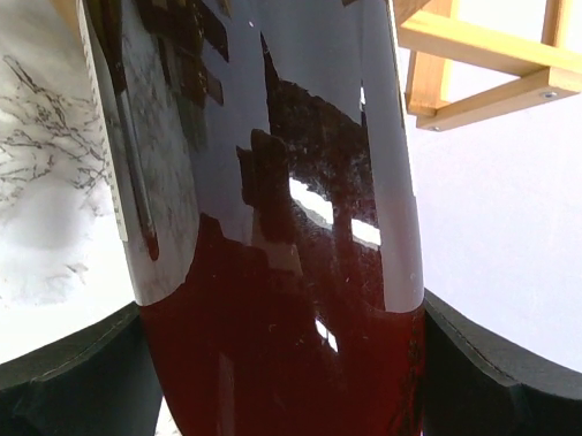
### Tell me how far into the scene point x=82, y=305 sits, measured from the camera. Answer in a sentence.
The z-distance from the camera to point x=82, y=305 is 0.273 m.

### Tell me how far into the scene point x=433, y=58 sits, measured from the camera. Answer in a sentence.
The z-distance from the camera to point x=433, y=58 is 0.287 m.

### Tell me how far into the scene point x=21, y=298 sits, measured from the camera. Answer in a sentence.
The z-distance from the camera to point x=21, y=298 is 0.241 m.

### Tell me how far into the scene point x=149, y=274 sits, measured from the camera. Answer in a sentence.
The z-distance from the camera to point x=149, y=274 is 0.099 m.

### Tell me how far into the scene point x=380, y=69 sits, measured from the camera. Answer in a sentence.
The z-distance from the camera to point x=380, y=69 is 0.094 m.

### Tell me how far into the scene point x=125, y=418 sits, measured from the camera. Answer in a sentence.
The z-distance from the camera to point x=125, y=418 is 0.104 m.

